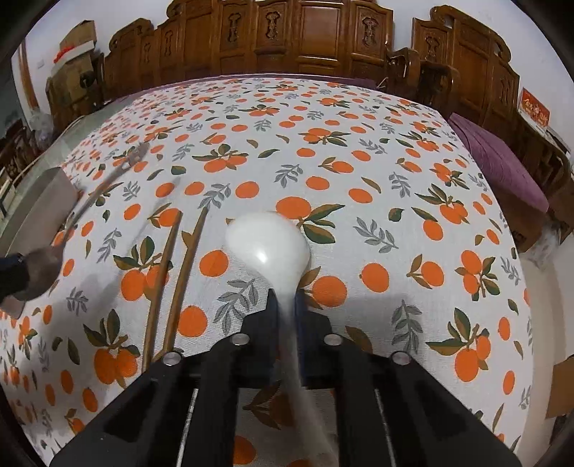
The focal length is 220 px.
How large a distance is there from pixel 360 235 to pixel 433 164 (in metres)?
0.17

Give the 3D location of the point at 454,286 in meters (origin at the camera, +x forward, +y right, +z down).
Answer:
(0.130, 0.129, 0.034)

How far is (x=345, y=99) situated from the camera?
0.33 m

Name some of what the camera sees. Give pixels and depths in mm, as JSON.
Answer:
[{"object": "chopsticks", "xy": [161, 272], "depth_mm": 140}, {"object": "white ceramic spoon", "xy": [267, 244], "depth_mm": 135}]

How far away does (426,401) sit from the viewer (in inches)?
1.80

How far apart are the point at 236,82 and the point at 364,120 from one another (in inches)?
13.31

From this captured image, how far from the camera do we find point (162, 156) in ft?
0.76

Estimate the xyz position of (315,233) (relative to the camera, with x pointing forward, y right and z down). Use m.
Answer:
(0.159, 0.021, -0.007)

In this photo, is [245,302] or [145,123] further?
[145,123]

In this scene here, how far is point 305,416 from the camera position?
9.0 centimetres

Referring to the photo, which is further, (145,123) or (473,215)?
(145,123)

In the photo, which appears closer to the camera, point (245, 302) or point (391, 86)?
point (245, 302)

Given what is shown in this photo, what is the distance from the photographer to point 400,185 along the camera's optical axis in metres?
0.19

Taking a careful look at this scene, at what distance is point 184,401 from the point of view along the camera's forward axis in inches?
2.19

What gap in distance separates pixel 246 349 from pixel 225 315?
0.179ft

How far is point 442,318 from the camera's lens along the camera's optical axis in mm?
117

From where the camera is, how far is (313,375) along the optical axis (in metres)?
0.07

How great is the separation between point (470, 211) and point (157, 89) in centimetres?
155.3
